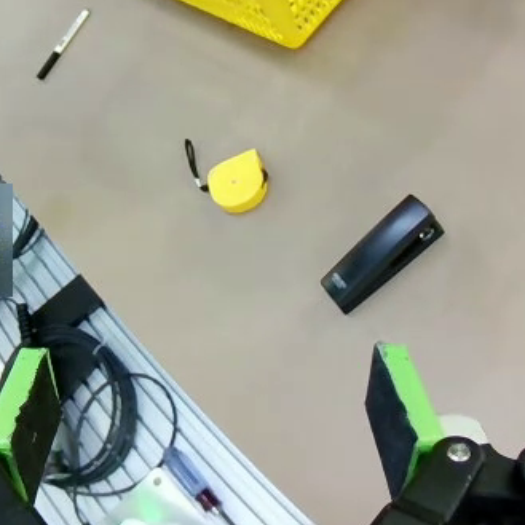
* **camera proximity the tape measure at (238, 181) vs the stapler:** the stapler
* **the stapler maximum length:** 4.4 inches
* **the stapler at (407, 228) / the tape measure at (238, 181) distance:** 7.5 inches
